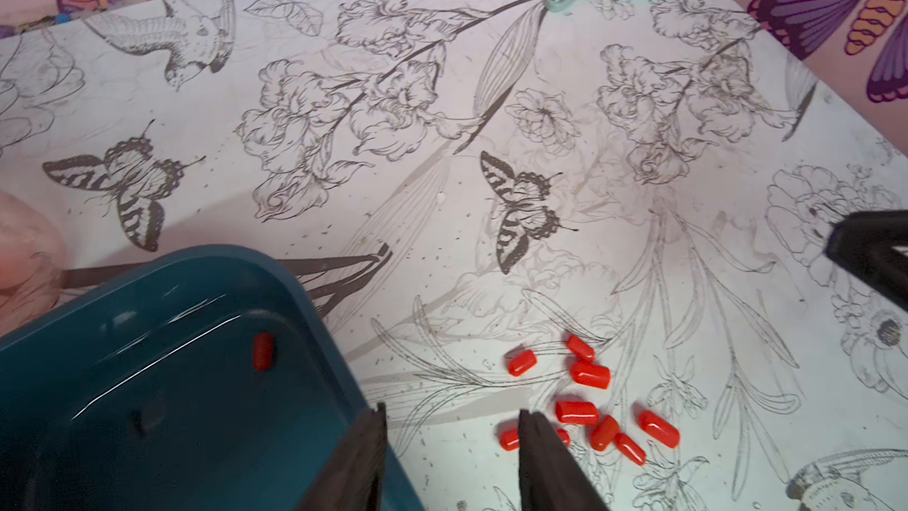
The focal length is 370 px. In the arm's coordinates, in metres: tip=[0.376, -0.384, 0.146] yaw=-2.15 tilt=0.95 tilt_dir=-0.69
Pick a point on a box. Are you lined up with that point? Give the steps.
Box: pixel (141, 413)
Going straight down, the gripper lands at: (420, 428)
Error right in the image ≈ -0.147 m
Error up in the image ≈ 0.007 m
Image right, in the arm's axes = (cos(yaw), sin(yaw)) = (cos(-2.15), sin(-2.15)) = (-0.547, -0.837)
Image up, in the arm's axes = (-sin(yaw), cos(yaw)) = (0.837, -0.547)
Move = error right × image right + error up × image up = -0.147 × (-0.547, -0.837) + 0.007 × (0.837, -0.547) = (0.086, 0.119) m
Goal = tip + move = (0.376, -0.384) + (0.086, 0.119) = (0.462, -0.265) m
Distance to move = √(0.086² + 0.119²) = 0.147 m
Lined up (within 0.02 m)? 0.147 ≥ 0.02, so no
